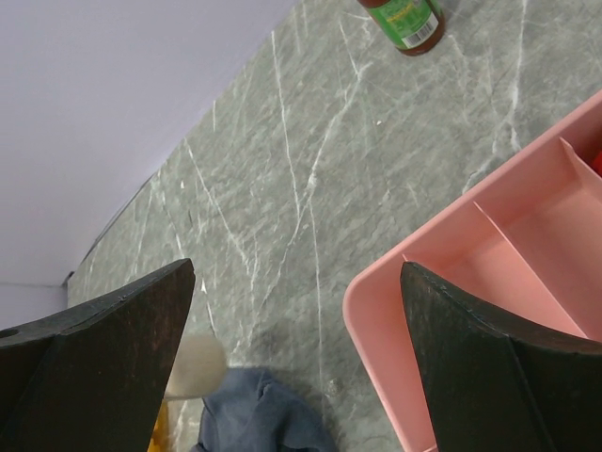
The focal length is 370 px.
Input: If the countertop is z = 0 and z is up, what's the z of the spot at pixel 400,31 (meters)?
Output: The spot at pixel 400,31 is 0.042 m above the countertop.
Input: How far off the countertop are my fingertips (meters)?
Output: To bring its tips level with the countertop, the hand must descend 0.210 m.
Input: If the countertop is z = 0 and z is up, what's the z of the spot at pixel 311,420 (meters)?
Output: Relative to the countertop, the height of the spot at pixel 311,420 is 0.020 m.
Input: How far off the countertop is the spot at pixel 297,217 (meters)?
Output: The spot at pixel 297,217 is 0.000 m above the countertop.
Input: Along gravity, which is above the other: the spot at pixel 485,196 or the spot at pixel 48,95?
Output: Of the spot at pixel 485,196 and the spot at pixel 48,95, the spot at pixel 48,95 is higher.
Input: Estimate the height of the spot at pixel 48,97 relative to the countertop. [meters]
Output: The spot at pixel 48,97 is 0.201 m above the countertop.
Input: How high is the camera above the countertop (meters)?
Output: The camera is 0.321 m above the countertop.
